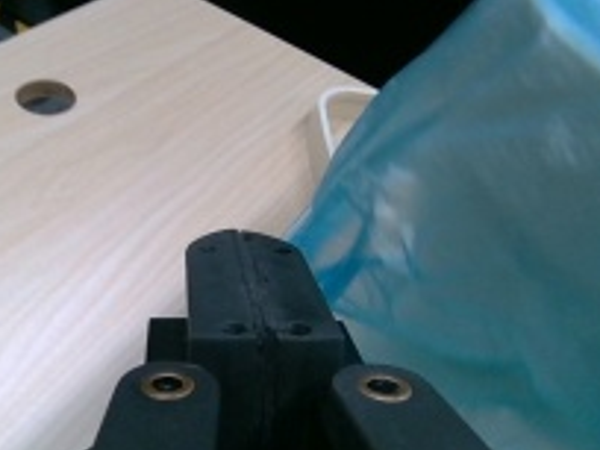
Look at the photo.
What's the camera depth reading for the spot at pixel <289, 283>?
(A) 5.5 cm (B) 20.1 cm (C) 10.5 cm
C
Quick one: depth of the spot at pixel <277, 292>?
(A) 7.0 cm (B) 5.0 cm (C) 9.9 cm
C
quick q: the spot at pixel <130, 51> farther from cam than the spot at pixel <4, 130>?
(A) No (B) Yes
B
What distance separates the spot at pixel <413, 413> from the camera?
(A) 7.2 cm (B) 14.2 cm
A
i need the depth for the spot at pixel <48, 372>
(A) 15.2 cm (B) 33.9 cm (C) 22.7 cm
B
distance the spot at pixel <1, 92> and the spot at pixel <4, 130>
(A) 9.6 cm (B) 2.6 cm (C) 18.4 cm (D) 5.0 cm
D
